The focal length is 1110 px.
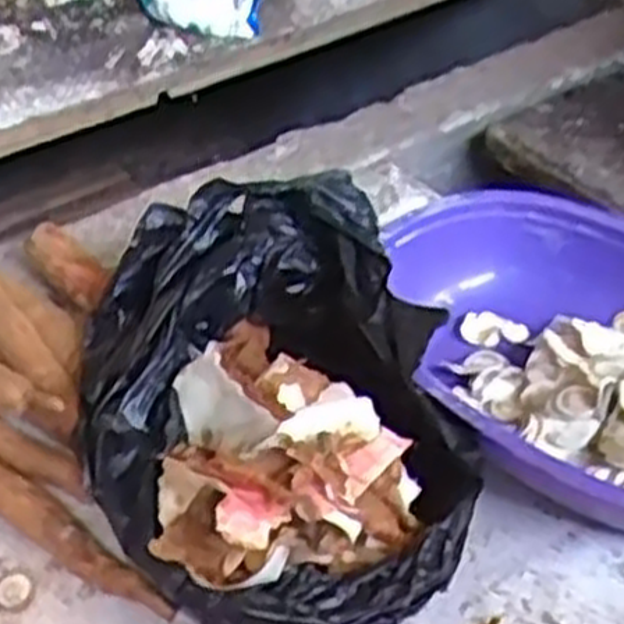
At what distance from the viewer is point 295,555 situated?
0.601m

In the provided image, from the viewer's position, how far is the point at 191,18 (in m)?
1.025

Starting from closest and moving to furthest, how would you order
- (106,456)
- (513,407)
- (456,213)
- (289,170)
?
(106,456) → (513,407) → (456,213) → (289,170)

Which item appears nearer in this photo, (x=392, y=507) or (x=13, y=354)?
(x=392, y=507)

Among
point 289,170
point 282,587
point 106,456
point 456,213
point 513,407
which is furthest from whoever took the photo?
point 289,170

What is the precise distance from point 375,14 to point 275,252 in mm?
518

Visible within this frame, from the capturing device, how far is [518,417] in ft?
2.228

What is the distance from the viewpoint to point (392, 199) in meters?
0.885

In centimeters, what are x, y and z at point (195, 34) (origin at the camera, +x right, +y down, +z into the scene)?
(-10.7, -25.5, 102.1)

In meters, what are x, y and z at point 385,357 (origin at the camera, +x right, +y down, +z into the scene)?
(0.042, 0.026, 0.648)

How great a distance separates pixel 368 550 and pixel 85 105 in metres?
0.507

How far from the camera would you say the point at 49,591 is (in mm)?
614

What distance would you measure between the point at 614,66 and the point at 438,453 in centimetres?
52.0

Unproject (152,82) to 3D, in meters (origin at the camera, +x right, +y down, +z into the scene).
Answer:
(-0.143, -0.205, 0.988)

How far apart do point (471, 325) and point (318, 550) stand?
23.0cm

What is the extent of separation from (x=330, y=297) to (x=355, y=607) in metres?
0.207

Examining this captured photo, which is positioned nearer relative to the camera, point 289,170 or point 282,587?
point 282,587

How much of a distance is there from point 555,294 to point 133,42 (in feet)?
1.613

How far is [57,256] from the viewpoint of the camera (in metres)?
0.766

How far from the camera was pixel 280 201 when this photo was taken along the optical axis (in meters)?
0.698

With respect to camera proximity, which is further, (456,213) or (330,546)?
(456,213)

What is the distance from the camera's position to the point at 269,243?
0.676m

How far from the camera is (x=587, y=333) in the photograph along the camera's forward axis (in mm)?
715
